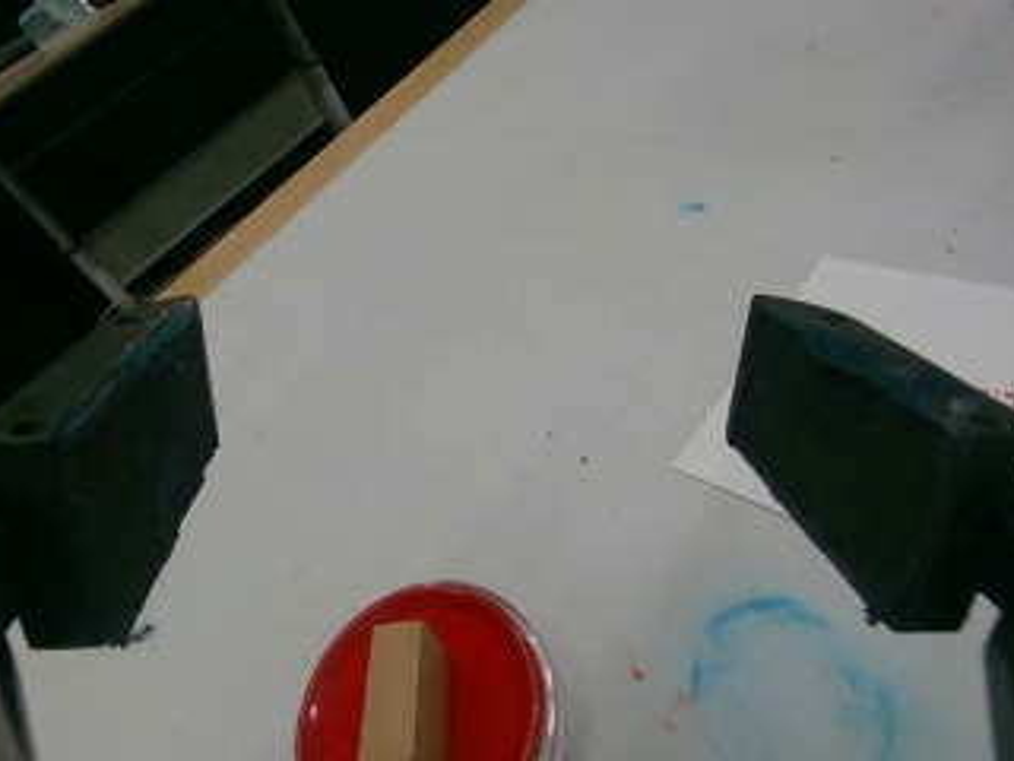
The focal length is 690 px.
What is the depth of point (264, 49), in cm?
170.1
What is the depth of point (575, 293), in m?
0.304
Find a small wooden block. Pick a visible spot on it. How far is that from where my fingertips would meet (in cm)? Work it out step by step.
Where the fingertips would meet: at (468, 351), depth ≈ 10.8 cm
Small wooden block: at (407, 661), depth ≈ 17.8 cm
Forward = object depth - fingertip depth = 17.8 - 10.8 = 7.0 cm
Right of the fingertips ≈ -1.3 cm
Down from the fingertips ≈ 7.7 cm
Distance = √(forward² + right² + down²) = √(7.0² + (-1.3)² + 7.7²) = 10.5 cm
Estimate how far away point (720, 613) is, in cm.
19.2
